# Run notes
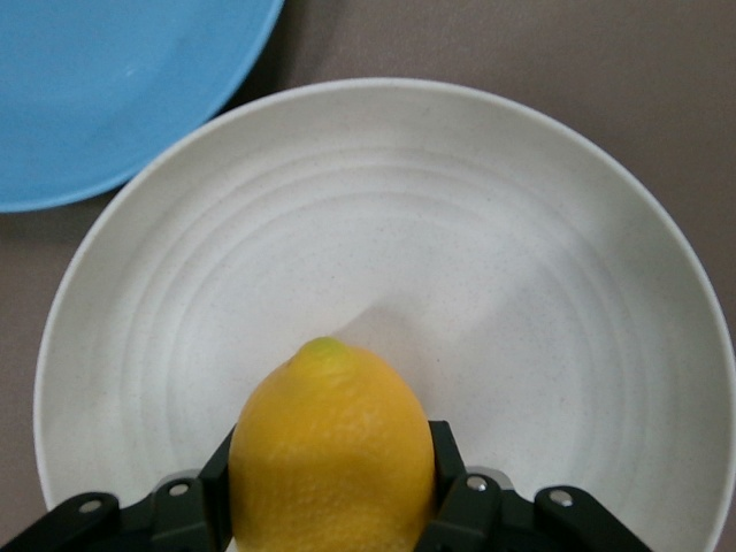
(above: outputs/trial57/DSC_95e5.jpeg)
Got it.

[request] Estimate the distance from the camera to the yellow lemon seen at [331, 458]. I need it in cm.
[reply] 10.8 centimeters
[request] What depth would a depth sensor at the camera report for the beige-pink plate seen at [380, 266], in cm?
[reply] 15.8 centimeters
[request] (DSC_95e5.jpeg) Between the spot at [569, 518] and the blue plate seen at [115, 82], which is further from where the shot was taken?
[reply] the blue plate seen at [115, 82]
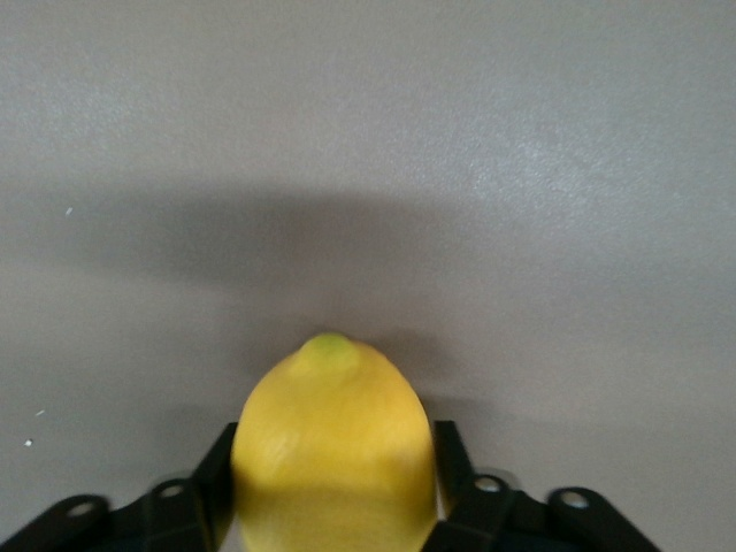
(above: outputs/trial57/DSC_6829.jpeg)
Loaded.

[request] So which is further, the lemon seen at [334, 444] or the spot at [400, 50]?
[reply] the spot at [400, 50]
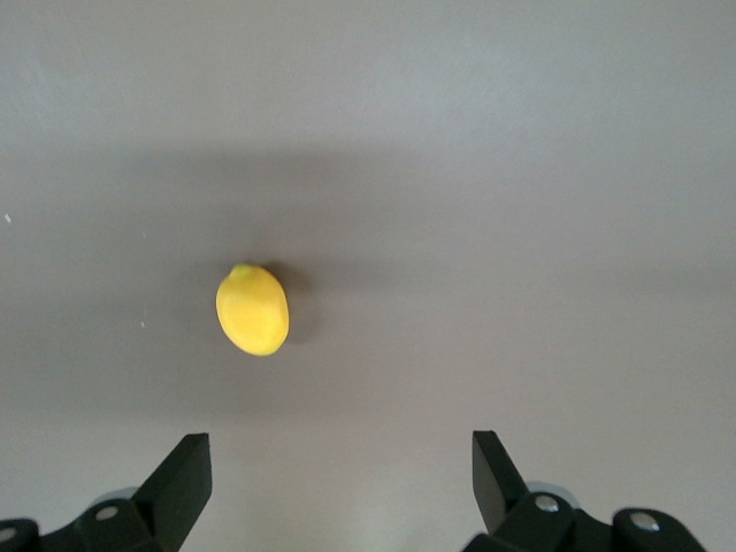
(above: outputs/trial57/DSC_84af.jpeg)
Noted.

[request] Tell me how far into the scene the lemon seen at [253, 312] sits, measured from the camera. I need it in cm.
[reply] 40.6 centimeters
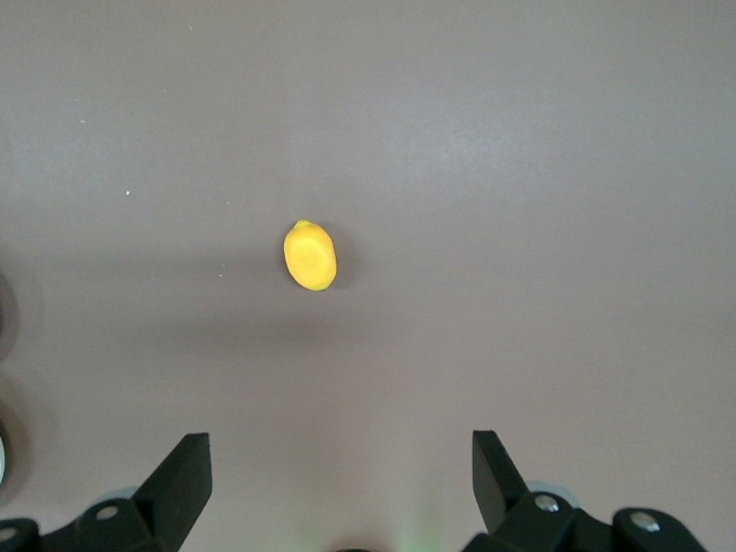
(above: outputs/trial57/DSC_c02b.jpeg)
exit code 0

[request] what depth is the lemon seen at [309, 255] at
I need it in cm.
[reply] 54.4 centimeters
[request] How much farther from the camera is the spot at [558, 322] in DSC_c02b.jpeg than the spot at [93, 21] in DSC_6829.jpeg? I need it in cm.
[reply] 45.8 centimeters
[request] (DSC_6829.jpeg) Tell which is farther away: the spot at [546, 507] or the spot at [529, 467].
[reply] the spot at [529, 467]
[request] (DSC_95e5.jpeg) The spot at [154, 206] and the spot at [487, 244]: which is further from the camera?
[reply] the spot at [487, 244]
